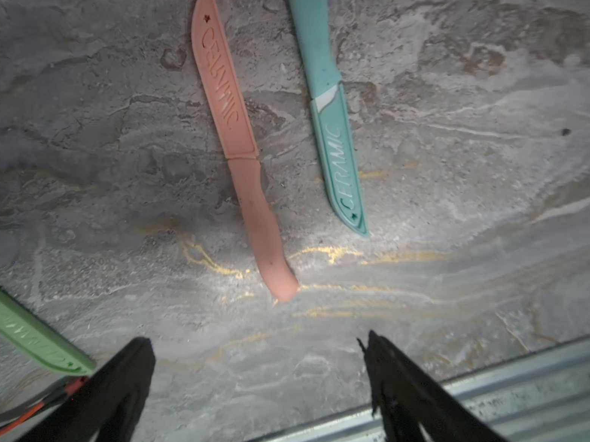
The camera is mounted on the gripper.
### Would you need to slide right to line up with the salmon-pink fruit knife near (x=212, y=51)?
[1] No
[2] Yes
1

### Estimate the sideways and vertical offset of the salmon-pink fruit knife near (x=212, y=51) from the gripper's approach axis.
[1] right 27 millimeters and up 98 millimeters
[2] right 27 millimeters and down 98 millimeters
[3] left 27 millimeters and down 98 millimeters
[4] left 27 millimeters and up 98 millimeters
4

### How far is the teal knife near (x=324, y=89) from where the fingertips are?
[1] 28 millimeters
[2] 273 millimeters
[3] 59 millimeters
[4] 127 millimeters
4

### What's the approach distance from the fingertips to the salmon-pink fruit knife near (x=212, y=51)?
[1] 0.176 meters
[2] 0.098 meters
2

